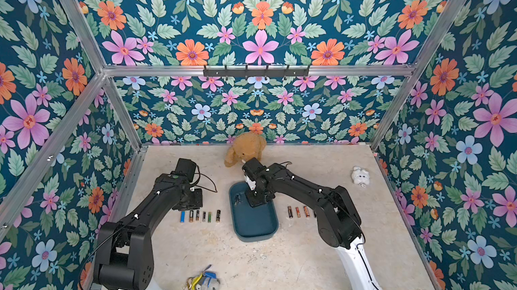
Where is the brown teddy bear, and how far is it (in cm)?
(244, 145), 98.2 cm
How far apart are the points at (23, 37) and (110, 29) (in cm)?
27.1
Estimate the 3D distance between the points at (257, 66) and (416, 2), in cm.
54.0
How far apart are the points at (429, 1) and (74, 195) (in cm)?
131.9
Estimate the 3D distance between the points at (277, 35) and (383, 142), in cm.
73.9
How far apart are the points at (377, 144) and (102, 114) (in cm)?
126.6
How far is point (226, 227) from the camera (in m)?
0.952
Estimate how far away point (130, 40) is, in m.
0.872
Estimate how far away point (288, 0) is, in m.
0.776
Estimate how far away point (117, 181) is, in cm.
111.0
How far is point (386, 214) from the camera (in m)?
0.991
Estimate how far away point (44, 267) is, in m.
0.708
